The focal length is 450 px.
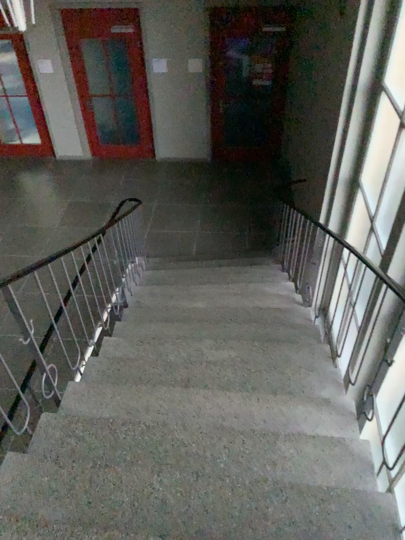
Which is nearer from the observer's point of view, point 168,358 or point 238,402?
point 238,402

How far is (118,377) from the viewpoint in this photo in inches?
108

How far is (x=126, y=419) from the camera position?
90.7 inches

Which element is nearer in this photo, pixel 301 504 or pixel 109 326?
pixel 301 504

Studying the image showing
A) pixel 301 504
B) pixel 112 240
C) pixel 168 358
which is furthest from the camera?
pixel 112 240

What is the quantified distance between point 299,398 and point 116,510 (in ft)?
4.00

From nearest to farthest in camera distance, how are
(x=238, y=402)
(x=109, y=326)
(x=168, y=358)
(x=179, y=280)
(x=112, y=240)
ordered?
(x=238, y=402), (x=168, y=358), (x=109, y=326), (x=112, y=240), (x=179, y=280)

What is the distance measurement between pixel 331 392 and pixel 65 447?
4.92 feet

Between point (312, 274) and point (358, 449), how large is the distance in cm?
195

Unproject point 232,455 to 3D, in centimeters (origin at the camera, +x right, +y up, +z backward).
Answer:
(14, -88, -206)

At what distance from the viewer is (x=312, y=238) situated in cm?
386

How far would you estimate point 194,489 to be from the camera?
71.8 inches

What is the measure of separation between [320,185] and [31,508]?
13.7ft

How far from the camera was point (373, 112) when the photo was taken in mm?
3617

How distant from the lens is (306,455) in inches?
81.3

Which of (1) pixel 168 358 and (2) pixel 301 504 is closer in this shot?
(2) pixel 301 504

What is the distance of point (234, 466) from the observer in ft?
6.51

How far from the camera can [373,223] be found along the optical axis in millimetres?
3434

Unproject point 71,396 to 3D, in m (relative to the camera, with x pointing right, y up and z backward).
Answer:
(-0.73, -0.74, -2.50)

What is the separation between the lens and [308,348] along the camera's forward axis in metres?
3.23

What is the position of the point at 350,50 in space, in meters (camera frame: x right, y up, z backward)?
(1.16, 1.67, -3.50)

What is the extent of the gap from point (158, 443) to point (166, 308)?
189 centimetres

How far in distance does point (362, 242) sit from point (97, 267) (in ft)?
6.85
